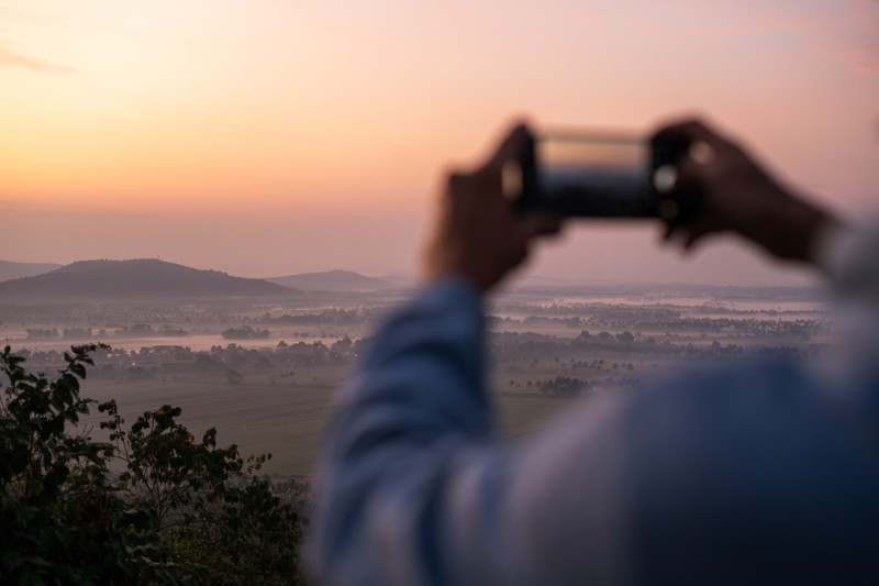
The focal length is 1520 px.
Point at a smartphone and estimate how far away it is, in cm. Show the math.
Location: (601, 177)
Edge pixels: (513, 170), (691, 195)
Apparent size = √((691 - 513)² + (195 - 170)²) = 180 px
True size ≈ 15.0 cm
Distance = focal length × true size / apparent size = 1520 × 15.0 / 180 = 126.7 cm
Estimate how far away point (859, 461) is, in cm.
82.9
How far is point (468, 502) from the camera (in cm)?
89.5
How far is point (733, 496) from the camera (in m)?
0.83
